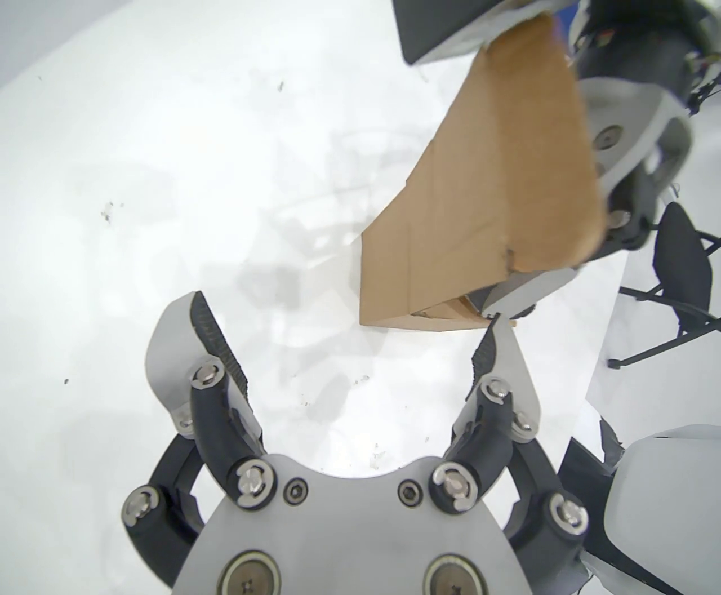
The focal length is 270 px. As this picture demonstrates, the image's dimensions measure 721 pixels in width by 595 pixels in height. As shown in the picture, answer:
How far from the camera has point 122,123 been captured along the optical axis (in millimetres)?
187

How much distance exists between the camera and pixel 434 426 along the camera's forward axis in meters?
0.231

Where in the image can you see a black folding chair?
(681, 270)

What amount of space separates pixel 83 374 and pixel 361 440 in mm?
196

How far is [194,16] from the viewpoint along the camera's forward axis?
213mm

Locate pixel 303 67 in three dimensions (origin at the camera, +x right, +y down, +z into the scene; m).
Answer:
(-0.044, -0.220, 0.240)

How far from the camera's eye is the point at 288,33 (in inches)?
9.43

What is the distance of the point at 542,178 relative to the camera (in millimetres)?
70

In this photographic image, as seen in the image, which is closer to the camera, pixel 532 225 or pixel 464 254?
pixel 532 225

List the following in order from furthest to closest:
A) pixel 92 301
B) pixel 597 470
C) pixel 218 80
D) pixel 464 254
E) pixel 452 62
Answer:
1. pixel 597 470
2. pixel 452 62
3. pixel 218 80
4. pixel 92 301
5. pixel 464 254

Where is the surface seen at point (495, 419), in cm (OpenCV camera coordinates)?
(4.1, 3.3, 7.5)

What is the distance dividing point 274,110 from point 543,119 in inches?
8.97

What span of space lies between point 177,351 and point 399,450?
7.80 inches

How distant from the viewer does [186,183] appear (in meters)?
0.196

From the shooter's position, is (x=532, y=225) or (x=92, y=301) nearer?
(x=532, y=225)

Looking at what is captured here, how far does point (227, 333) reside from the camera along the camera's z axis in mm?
192

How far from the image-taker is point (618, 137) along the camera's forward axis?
0.332 feet

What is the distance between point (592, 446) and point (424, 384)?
0.888m
